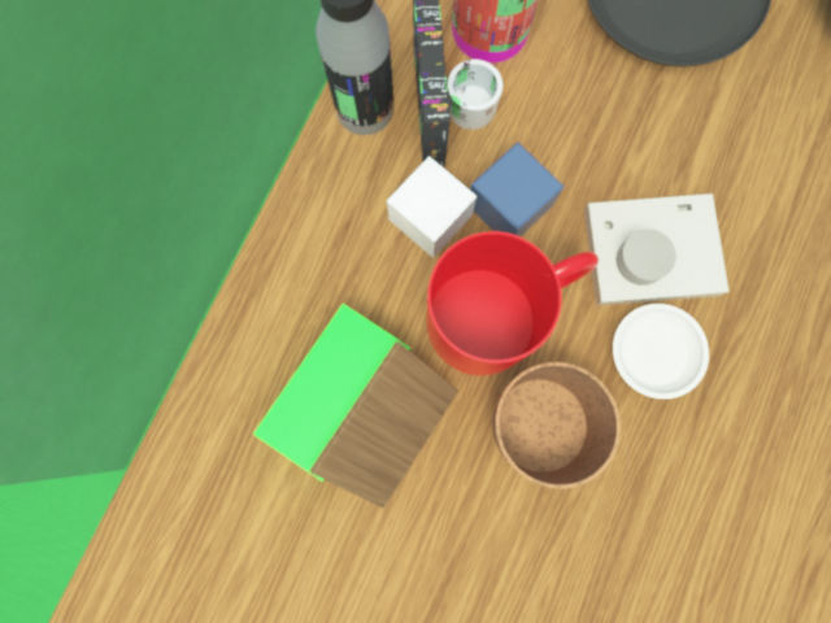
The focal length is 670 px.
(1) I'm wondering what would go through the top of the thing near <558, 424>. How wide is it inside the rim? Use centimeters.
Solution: Approximately 7cm.
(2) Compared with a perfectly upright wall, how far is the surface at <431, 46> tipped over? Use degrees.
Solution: Approximately 90°.
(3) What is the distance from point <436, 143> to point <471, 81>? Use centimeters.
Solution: Approximately 8cm.
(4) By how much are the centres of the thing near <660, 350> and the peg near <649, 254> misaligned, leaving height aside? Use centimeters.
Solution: Approximately 6cm.
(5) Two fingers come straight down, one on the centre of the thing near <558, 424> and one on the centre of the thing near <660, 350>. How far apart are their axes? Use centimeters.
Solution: Approximately 10cm.
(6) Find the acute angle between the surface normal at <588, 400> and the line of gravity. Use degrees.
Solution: Approximately 85°.
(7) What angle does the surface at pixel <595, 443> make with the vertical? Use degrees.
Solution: Approximately 5°.
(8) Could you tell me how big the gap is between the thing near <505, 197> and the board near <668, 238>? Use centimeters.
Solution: Approximately 2cm.
